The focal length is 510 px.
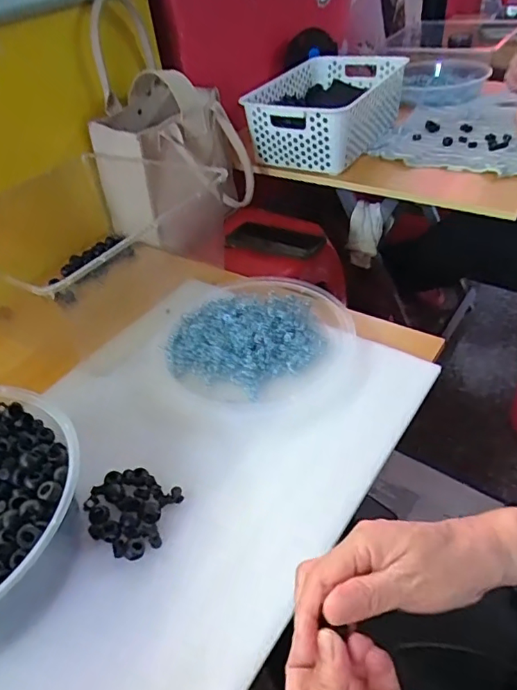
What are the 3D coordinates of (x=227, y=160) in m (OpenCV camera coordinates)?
(-0.053, -0.317, 0.876)

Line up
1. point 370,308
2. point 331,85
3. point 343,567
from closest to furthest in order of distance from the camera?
1. point 343,567
2. point 331,85
3. point 370,308

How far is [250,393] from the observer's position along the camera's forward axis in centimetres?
56.8

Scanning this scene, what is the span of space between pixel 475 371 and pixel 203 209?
0.714m

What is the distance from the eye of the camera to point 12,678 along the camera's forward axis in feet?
1.254

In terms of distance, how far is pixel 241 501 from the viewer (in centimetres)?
48.2

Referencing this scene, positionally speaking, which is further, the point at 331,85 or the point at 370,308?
the point at 370,308

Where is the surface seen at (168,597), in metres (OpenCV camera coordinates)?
(-0.075, 0.210, 0.425)

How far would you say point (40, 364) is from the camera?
79.0 centimetres

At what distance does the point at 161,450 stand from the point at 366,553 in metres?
0.264

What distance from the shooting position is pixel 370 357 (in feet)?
1.951

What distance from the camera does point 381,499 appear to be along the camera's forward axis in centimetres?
80.0

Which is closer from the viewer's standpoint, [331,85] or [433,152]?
[433,152]

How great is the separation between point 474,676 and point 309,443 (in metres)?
0.233

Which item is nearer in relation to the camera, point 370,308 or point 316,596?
point 316,596

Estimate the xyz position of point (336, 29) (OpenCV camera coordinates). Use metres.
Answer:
(0.173, -0.695, 1.121)

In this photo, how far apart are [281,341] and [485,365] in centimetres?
72.7

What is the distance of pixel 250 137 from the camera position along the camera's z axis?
2.905 ft

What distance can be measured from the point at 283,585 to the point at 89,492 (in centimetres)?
20.6

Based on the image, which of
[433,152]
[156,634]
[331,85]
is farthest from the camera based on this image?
[331,85]

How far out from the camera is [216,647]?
396mm

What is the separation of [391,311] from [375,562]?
33.58 inches

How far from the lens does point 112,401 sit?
0.574m
